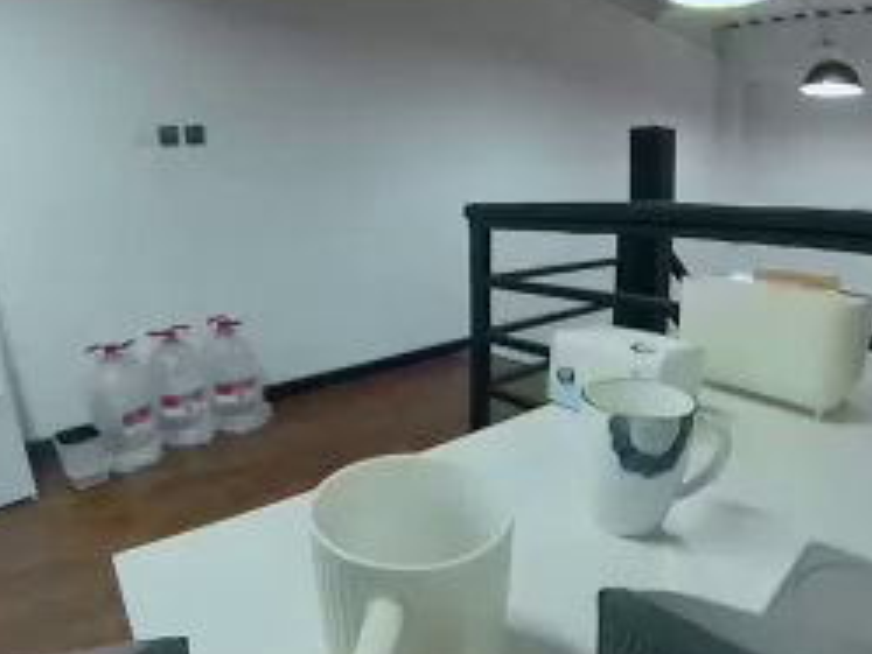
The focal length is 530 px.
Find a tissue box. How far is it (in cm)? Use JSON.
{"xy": [597, 351], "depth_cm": 49.9}
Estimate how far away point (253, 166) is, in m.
2.10
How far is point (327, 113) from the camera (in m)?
2.19
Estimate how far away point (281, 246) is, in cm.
223.7
